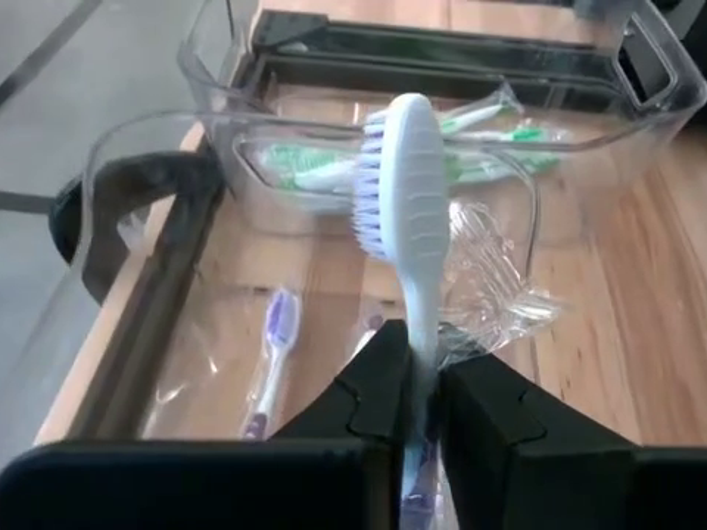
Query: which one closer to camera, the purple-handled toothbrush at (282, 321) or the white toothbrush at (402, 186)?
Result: white toothbrush
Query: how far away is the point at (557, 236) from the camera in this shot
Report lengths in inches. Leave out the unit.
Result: 11.8
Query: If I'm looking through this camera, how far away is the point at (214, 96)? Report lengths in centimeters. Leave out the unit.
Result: 21.6
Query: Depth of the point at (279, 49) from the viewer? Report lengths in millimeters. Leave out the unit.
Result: 388
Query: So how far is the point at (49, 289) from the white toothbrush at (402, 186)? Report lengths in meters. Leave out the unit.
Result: 1.448
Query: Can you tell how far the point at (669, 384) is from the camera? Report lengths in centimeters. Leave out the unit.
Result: 24.0
